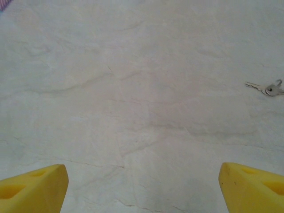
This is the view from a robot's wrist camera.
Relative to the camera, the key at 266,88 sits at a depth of 26.4 cm.
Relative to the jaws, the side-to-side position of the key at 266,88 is 19.1 cm to the right.
